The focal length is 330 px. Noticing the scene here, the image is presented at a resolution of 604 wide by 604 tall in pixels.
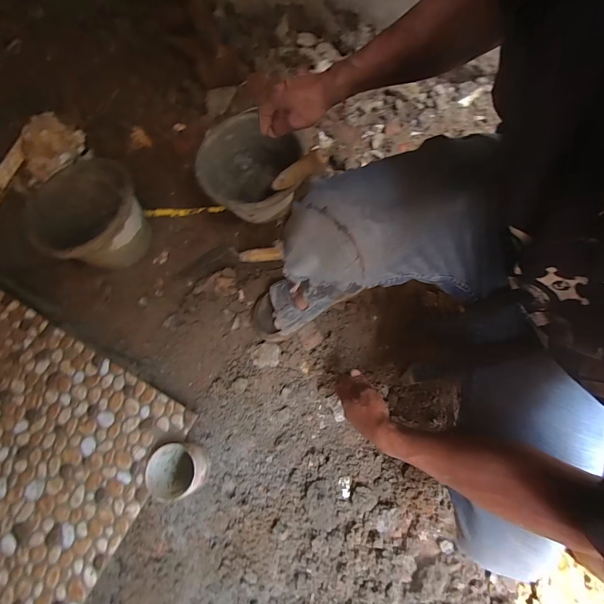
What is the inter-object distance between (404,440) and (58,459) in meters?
0.62

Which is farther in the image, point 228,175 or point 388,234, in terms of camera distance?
point 228,175

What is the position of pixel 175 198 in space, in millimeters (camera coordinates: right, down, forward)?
(-332, -271, 857)

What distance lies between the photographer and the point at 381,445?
46.6 cm

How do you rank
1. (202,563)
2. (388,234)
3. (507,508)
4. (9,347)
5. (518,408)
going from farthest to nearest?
(9,347), (202,563), (518,408), (507,508), (388,234)

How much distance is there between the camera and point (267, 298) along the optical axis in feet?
2.26

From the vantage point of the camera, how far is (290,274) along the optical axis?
11.95 inches

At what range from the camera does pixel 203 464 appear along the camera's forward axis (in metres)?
0.59

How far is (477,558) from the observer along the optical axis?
38.7 centimetres

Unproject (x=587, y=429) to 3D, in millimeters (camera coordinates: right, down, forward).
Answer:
(329, 146, 375)

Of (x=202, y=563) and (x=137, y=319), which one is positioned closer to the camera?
(x=202, y=563)

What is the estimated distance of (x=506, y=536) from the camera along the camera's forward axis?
1.259 feet

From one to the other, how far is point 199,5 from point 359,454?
136.9 cm

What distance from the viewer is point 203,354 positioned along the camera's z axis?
0.70 metres

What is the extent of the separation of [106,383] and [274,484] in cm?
38.6

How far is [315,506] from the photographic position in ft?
1.85

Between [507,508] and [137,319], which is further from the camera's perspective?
[137,319]

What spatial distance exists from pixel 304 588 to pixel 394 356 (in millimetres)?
426

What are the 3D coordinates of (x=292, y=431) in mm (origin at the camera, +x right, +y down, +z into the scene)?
(-18, 253, 639)

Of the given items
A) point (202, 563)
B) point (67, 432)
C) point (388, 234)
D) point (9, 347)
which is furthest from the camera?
point (9, 347)

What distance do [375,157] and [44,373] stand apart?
2.993 ft

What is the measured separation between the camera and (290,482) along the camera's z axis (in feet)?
1.96

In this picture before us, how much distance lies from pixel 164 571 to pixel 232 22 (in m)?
1.45
